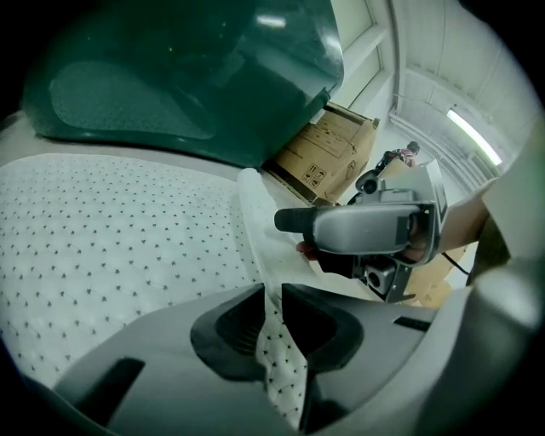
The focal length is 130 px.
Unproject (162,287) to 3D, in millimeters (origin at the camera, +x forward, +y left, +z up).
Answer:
(84, 100, -62)

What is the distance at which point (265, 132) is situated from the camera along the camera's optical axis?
16.56 inches

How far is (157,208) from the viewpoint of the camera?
136 mm

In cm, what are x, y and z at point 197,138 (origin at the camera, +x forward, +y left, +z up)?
(28.7, 21.0, 21.4)

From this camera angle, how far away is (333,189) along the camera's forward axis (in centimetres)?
76.2

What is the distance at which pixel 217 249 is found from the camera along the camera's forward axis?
0.154 meters

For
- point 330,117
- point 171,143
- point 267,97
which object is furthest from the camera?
point 330,117

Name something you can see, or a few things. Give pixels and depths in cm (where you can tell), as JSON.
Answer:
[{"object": "cardboard box", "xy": [328, 153], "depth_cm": 61.6}, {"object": "mat", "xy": [271, 320]}, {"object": "dark green bathtub", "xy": [187, 77]}]

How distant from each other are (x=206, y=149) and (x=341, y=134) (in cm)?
64.0

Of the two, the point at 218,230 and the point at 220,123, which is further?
the point at 220,123

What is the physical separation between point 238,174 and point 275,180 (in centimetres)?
32.1

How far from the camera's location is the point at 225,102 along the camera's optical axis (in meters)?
0.249

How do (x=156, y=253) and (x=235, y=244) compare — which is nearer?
(x=156, y=253)

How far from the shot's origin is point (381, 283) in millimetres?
102

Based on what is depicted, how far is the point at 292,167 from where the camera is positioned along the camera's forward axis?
2.419 ft

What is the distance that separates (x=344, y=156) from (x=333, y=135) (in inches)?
5.19

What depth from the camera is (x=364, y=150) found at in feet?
2.011

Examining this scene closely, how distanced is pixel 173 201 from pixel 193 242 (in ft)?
0.255
